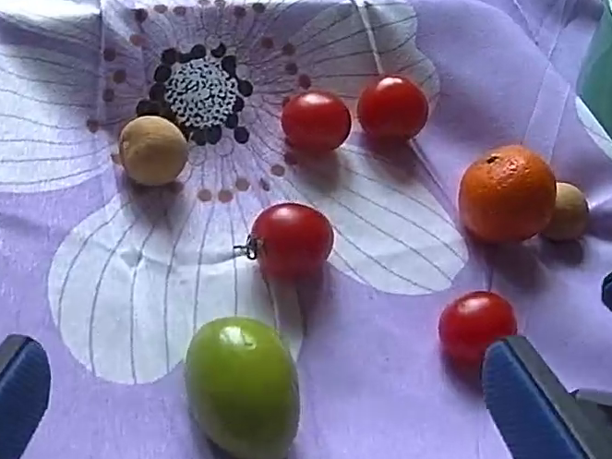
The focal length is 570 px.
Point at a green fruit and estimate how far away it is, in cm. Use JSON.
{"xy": [238, 367], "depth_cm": 15.2}
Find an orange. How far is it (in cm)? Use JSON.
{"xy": [505, 196], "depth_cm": 21.1}
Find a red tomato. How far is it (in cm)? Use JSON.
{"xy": [474, 321], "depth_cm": 18.5}
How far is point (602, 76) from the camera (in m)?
0.261
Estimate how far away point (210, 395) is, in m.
0.149
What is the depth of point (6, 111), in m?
0.200
